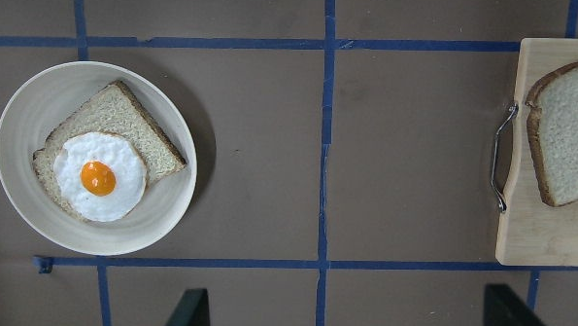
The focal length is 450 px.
**Question:** Is the gripper to the left or right of the bread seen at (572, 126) in the image?
**Answer:** left

**Question:** Which horizontal direction does the plate seen at (51, 94) take toward the bread in this image, right or left?
**Answer:** right

**Question:** Which vertical direction in the image takes the gripper away from the bread, down or up?
**Answer:** down

